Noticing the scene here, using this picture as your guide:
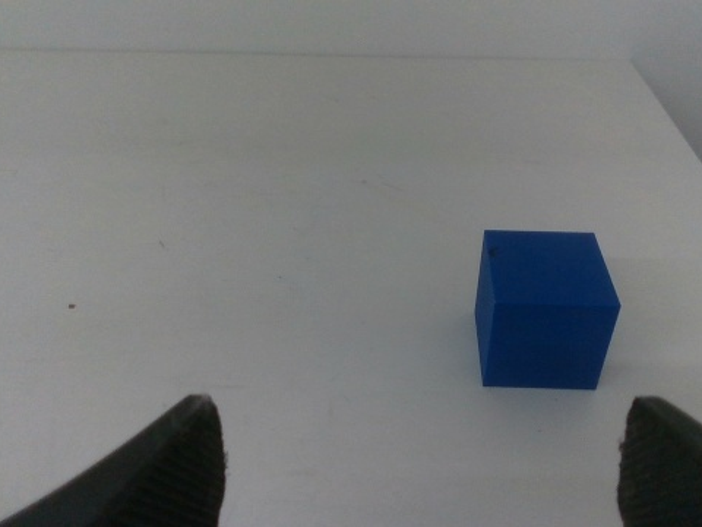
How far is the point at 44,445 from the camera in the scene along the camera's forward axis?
0.925ft

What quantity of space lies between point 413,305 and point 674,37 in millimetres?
418

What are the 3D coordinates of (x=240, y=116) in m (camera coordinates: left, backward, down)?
(0.084, -0.513, -0.112)

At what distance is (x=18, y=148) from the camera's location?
18.60 inches

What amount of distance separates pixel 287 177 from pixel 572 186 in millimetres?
190

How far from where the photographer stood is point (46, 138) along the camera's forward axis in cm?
48.4

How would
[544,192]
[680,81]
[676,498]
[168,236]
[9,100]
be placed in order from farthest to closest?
[680,81]
[9,100]
[544,192]
[168,236]
[676,498]

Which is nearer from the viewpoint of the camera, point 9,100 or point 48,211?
point 48,211

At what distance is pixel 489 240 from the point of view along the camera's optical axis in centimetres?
29.6

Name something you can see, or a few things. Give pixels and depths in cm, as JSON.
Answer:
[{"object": "blue cube", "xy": [544, 311], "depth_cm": 26.8}]

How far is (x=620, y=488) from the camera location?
11.6cm

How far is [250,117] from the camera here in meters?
0.511

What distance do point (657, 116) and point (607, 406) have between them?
1.048ft

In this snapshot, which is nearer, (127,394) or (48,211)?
(127,394)

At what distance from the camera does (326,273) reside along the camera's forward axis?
0.366 m

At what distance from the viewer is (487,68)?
58.9 cm

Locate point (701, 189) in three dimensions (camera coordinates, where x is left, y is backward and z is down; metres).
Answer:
(-0.234, -0.431, -0.049)

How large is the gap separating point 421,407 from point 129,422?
12.6 cm
